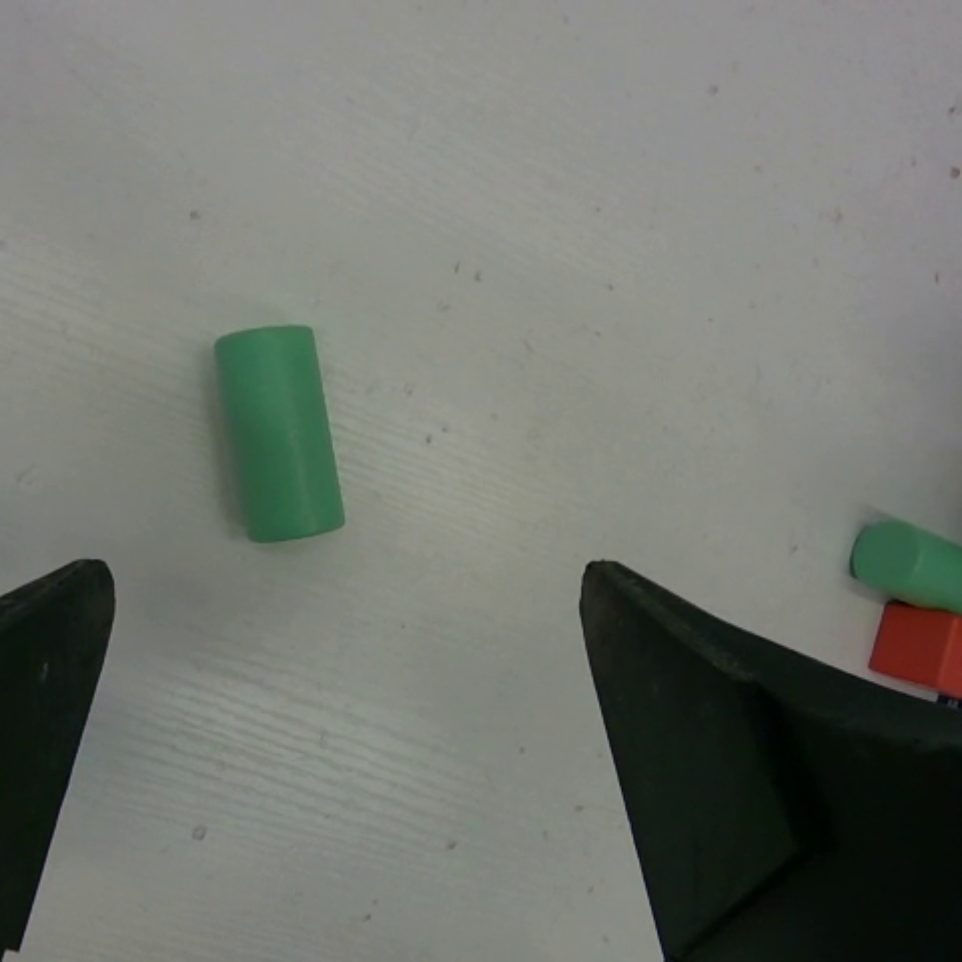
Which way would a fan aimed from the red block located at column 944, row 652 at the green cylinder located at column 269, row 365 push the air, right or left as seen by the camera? left
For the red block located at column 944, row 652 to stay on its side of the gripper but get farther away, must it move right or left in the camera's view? right
